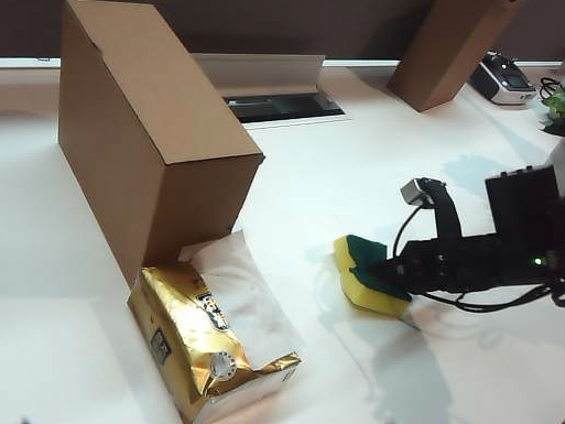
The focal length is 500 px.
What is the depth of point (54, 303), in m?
0.456
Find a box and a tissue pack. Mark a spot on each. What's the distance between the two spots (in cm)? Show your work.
Box: pixel (163, 161), depth ≈ 37.0 cm
Tissue pack: pixel (209, 378), depth ≈ 39.4 cm
Offset in the image plane ≈ 17.0 cm
Depth offset = 39.4 − 37.0 = 2.4 cm
Total distance = √(offset in the image plane² + depth offset²) = √(17.0² + 2.4²) = 17.2 cm
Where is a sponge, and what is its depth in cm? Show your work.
Pixel: (354, 252)
Edge pixels: (348, 236), (387, 314)
Apparent span = √((387 − 348)² + (314 − 236)²) = 87 px
True span ≈ 10.2 cm
Depth = focal length × true span / apparent span = 500 × 10.2 / 87 = 58.6 cm
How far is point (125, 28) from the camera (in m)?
0.476
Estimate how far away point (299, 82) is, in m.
0.914
